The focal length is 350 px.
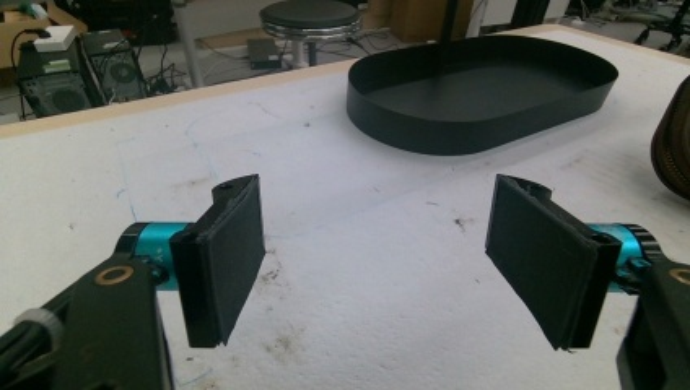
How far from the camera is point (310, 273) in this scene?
184 mm

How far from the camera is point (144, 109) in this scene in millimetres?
320

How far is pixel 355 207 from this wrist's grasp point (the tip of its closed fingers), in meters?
0.114

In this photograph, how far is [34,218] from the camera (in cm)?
21.1

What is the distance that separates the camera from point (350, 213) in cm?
22.2

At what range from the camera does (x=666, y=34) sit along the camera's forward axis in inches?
116.44

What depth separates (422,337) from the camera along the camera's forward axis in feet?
0.519

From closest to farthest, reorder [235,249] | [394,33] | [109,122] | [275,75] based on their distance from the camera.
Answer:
[235,249] < [109,122] < [275,75] < [394,33]

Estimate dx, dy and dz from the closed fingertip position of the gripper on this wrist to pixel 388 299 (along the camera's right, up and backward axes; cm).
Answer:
(1.1, -4.5, -6.0)

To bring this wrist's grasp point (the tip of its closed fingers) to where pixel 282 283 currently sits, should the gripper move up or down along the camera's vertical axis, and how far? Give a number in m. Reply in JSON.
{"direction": "down", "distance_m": 0.039}

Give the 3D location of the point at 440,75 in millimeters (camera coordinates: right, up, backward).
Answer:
(110, 135, -398)

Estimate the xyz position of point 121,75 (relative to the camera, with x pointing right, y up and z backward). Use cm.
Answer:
(-80.1, 42.9, -126.1)

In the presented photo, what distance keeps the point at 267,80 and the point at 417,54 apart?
164mm

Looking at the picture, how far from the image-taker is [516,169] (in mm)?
266

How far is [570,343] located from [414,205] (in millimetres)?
157

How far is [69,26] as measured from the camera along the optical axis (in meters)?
1.217

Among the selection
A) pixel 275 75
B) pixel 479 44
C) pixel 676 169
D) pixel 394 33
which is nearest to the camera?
pixel 676 169

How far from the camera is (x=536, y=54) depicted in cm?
42.7

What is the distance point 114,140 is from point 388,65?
0.262 metres

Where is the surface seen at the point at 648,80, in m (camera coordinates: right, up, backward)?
(0.384, 0.143, -0.440)

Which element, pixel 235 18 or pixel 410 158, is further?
pixel 235 18

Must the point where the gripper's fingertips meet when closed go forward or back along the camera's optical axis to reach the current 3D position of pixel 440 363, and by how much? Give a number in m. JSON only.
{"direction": "forward", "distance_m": 0.037}

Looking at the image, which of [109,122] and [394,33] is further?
[394,33]

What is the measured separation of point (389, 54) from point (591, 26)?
373.9 cm

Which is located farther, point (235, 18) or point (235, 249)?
point (235, 18)

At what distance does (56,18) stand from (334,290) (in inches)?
89.70

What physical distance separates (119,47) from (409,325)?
4.803 ft
